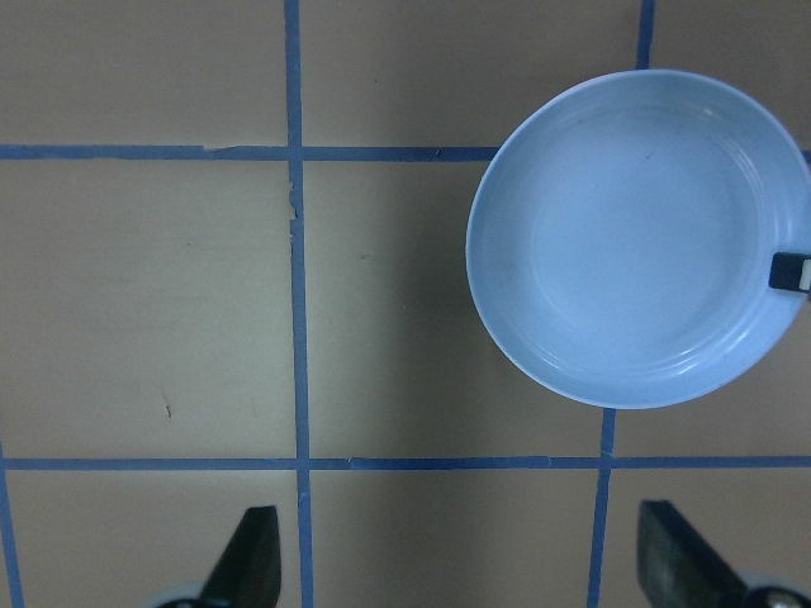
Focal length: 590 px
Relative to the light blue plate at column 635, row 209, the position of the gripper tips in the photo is lower.
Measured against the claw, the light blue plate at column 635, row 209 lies right.
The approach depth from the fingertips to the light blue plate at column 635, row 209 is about 10.9 inches.
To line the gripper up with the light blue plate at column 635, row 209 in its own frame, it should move 5.9 inches to the right and 3.8 inches up.
